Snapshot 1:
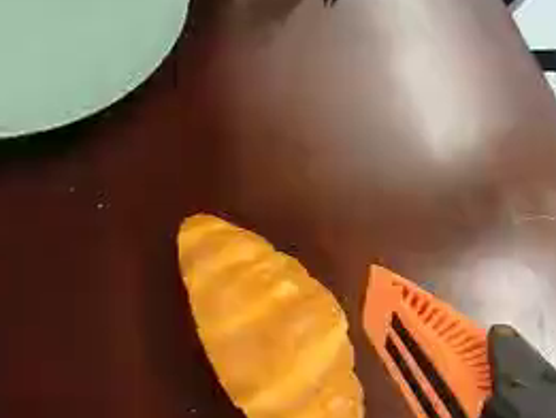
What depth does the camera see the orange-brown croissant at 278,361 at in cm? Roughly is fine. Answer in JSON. {"estimate_cm": 23}
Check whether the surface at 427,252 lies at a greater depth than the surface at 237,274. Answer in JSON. {"estimate": true}
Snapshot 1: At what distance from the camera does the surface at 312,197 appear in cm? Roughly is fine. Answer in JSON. {"estimate_cm": 32}
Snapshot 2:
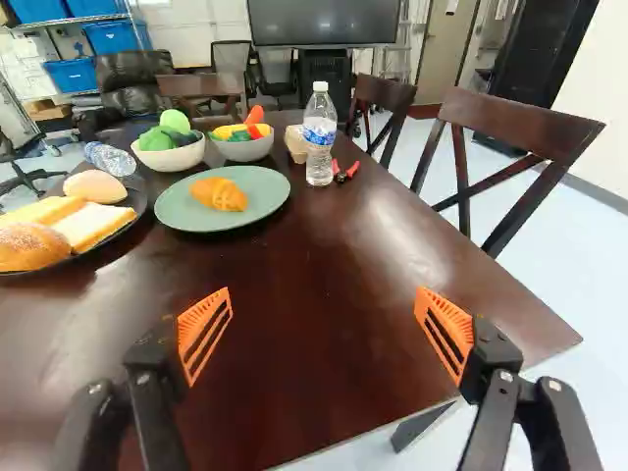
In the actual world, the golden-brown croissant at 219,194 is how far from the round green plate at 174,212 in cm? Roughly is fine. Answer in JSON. {"estimate_cm": 9}
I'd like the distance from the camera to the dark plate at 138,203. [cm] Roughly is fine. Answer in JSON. {"estimate_cm": 46}
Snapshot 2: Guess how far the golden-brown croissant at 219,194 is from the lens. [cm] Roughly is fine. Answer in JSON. {"estimate_cm": 43}
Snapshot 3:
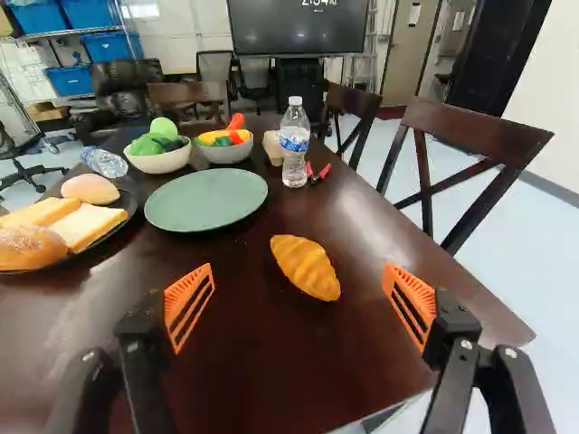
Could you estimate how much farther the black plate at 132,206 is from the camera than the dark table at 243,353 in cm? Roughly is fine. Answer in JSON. {"estimate_cm": 22}
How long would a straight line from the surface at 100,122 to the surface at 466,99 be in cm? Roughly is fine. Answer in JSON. {"estimate_cm": 404}
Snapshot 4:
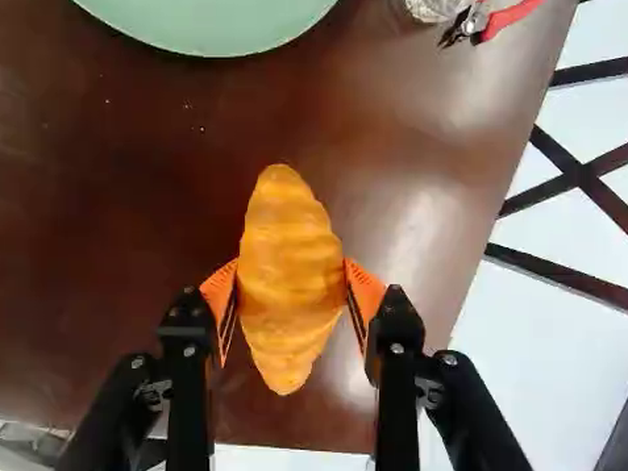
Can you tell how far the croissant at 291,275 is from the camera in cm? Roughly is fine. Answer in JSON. {"estimate_cm": 16}
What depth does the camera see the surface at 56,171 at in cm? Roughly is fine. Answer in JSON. {"estimate_cm": 21}
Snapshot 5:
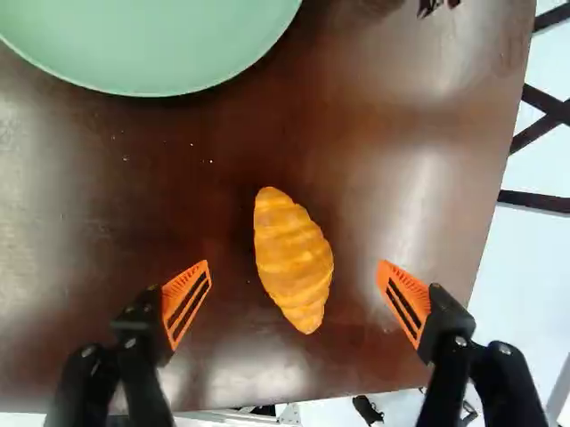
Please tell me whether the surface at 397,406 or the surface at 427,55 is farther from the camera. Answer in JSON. {"estimate": "surface at 397,406"}
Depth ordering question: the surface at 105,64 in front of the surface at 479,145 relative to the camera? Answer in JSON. {"estimate": true}
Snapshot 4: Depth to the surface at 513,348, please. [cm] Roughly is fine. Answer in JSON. {"estimate_cm": 153}
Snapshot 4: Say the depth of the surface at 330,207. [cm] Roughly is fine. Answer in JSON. {"estimate_cm": 29}
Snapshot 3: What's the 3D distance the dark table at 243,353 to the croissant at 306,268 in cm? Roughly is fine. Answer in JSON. {"estimate_cm": 12}
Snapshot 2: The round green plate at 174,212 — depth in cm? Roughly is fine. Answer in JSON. {"estimate_cm": 43}
